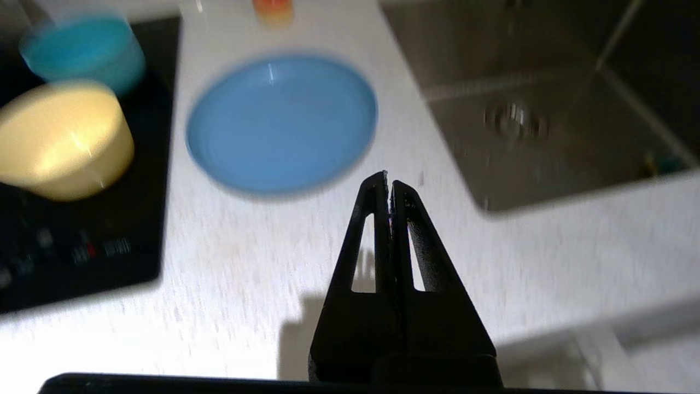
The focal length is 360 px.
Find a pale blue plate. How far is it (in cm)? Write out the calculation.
Pixel: (281, 123)
Opposite edges: (187, 124), (375, 124)
Size in pixels = 375 - 187 = 188 px
Physical size ≈ 20.0 cm
Depth = focal length × physical size / size in pixels = 360 × 20.0 / 188 = 38.3 cm
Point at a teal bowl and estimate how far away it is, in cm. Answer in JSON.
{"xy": [84, 52], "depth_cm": 44.6}
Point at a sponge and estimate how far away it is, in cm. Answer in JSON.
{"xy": [664, 162], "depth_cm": 62.3}
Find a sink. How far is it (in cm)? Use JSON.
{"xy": [547, 109], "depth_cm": 70.5}
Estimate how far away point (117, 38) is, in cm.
44.2
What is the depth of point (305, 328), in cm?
28.4
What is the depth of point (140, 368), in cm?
27.4
